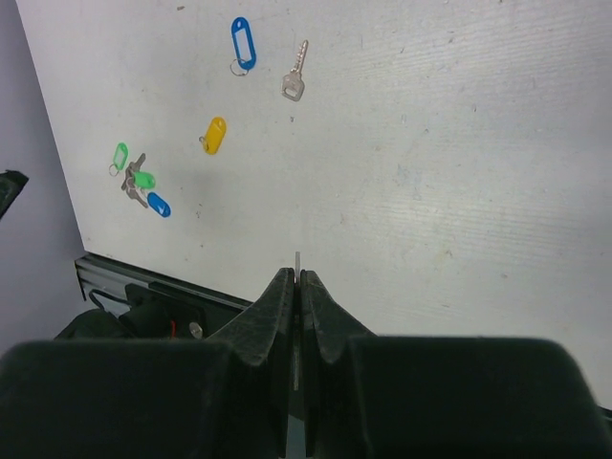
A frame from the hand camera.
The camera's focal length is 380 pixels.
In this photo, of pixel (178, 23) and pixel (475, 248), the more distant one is pixel (178, 23).
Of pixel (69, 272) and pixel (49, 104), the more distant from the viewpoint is pixel (69, 272).
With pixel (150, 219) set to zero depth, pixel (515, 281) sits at -27.2 centimetres.
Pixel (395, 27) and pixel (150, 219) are 43.1 centimetres apart.
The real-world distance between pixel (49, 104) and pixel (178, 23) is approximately 37.4 centimetres.
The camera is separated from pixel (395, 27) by 28.6 centimetres.
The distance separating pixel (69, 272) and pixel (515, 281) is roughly 80.0 centimetres.
